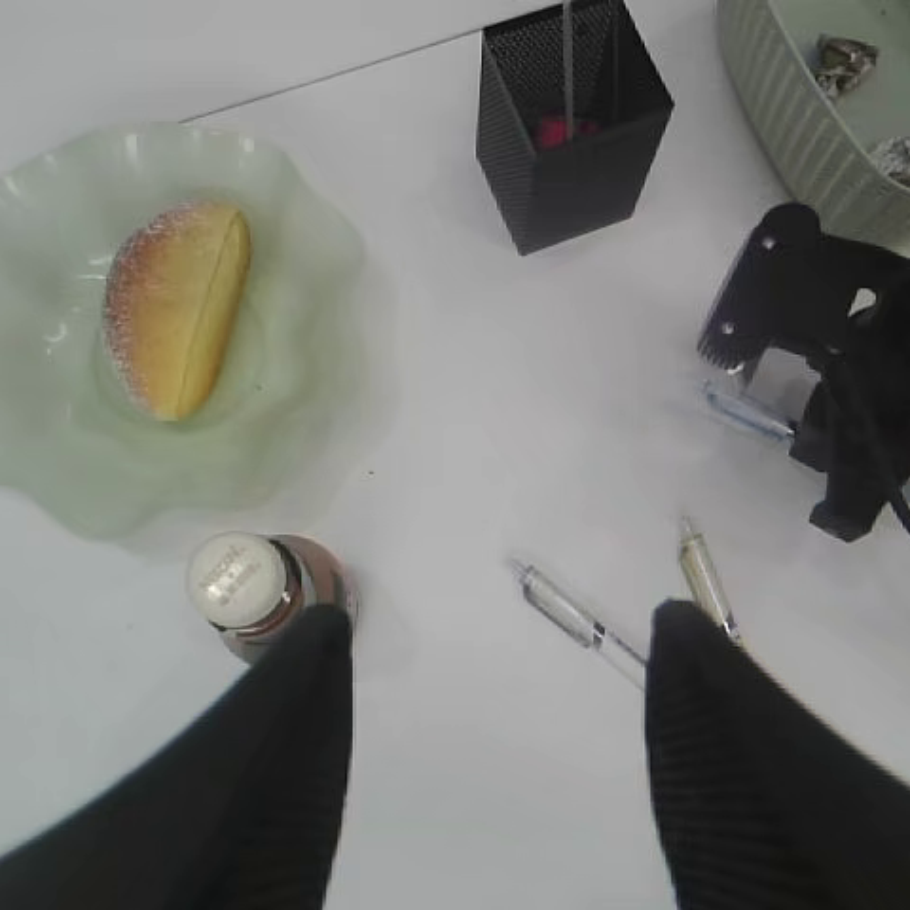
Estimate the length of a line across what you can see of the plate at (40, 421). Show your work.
Physical span ≈ 20.4 cm
Edges: (103, 129), (188, 507)
Span in pixels = sqrt((188 - 103)^2 + (507 - 129)^2) = 387 px
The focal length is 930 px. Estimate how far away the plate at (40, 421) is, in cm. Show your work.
Distance = focal length * physical span / span in pixels = 930 * 20.4 / 387 = 49.0 cm
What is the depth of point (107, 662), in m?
0.470
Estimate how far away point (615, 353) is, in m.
0.523
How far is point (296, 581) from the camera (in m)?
0.350
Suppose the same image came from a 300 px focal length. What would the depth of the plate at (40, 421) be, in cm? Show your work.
Distance = focal length * physical span / span in pixels = 300 * 20.4 / 387 = 15.8 cm
